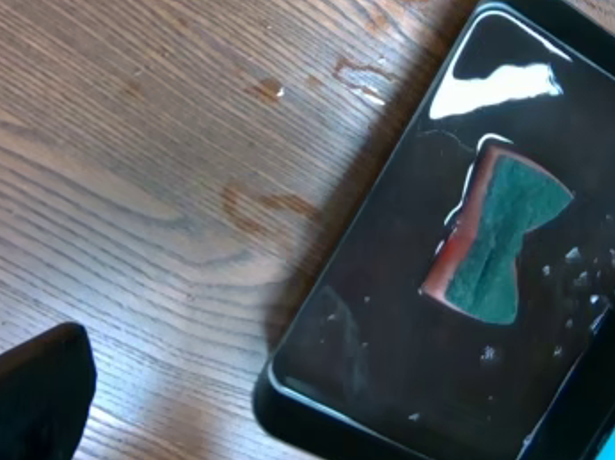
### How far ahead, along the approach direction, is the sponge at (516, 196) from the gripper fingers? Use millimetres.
225

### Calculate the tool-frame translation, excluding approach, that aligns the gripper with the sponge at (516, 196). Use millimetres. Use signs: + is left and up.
[-84, -101]

